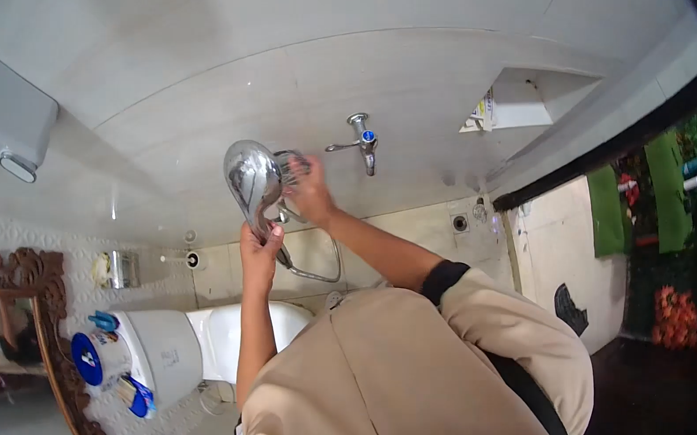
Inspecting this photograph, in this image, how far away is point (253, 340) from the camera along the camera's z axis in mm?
366

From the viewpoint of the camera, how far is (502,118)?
1.784 feet

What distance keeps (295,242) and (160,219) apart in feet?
2.404

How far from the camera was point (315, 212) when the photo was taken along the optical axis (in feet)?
1.552

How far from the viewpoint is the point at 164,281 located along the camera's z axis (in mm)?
1123

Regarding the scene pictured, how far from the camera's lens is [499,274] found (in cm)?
133.8

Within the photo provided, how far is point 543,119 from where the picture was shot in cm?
52.3

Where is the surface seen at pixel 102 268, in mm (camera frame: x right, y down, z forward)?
(-895, 194, 670)

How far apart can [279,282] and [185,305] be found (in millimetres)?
579

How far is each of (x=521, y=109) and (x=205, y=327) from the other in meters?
1.356

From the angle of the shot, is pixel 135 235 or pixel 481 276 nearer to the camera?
pixel 481 276

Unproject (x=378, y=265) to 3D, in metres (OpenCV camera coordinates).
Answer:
(0.047, 0.075, 0.423)

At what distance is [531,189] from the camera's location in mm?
1096

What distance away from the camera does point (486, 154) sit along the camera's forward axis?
4.529 ft

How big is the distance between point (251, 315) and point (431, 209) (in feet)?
4.020

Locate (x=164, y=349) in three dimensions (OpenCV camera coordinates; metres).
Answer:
(-0.655, 0.483, 0.720)

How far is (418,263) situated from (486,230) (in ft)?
4.059

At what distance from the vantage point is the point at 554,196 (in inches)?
53.10

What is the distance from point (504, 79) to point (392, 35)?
0.531 metres
